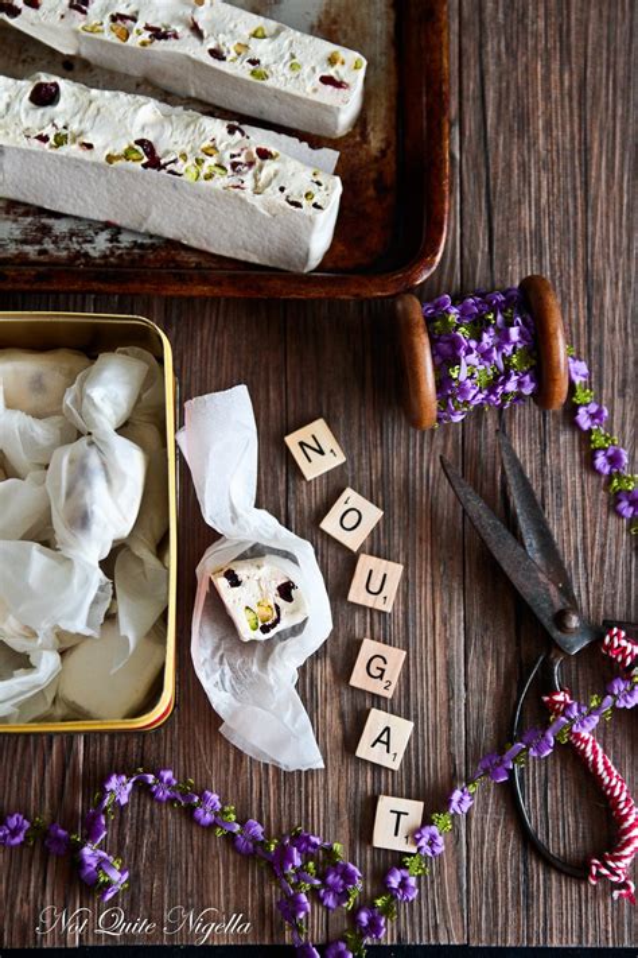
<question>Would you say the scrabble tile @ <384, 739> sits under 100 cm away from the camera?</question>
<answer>yes</answer>
